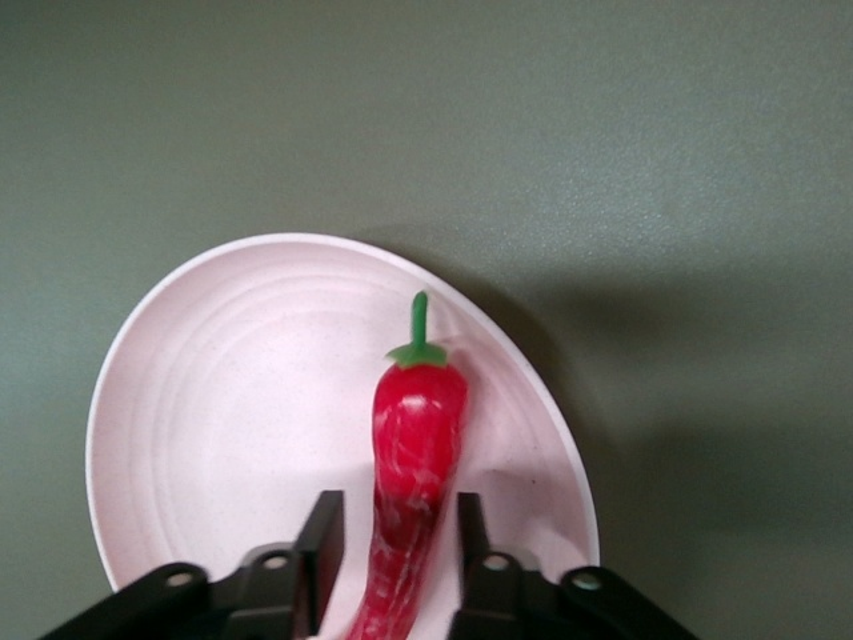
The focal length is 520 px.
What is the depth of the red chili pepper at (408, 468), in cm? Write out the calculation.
Real size ≈ 2.4 cm
Edge pixels: (375, 464), (452, 475)
Apparent size = √((452 - 375)² + (475 - 464)²) = 78 px
Depth = focal length · real size / apparent size = 520 · 2.4 / 78 = 16.0 cm
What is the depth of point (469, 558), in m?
0.122
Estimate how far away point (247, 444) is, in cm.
20.4
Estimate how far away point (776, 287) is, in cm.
14.7
